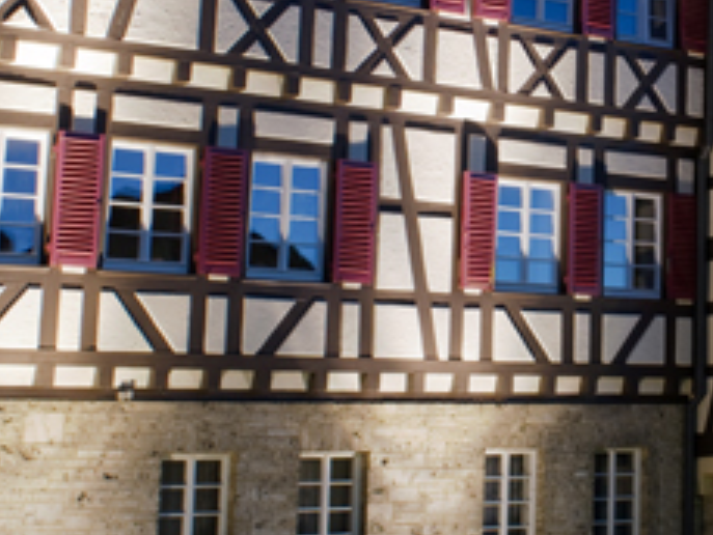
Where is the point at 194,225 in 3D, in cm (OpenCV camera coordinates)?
(-158, -43, 1721)

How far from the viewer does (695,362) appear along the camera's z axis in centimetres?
1996

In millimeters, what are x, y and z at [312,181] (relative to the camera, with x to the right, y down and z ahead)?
(-447, -897, 17916)

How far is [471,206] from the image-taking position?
18541 millimetres

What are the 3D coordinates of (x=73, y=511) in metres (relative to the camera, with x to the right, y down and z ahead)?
(-2.57, 2.23, 16.39)

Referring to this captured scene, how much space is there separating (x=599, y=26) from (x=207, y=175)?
524 centimetres

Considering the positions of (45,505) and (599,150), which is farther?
(599,150)

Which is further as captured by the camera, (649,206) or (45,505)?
(649,206)

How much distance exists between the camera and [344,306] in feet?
58.7

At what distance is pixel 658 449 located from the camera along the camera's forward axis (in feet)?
64.9

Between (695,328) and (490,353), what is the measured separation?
2.91 metres

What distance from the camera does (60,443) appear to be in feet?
53.8

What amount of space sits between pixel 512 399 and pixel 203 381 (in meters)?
3.60

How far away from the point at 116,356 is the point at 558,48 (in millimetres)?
6191

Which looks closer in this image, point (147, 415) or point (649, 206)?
point (147, 415)

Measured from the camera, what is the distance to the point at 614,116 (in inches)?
772

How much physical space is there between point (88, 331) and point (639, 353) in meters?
6.58

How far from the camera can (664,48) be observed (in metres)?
20.1

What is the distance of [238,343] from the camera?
17.3m

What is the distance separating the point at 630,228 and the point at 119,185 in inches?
245

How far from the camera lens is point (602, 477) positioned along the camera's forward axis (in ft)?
64.2
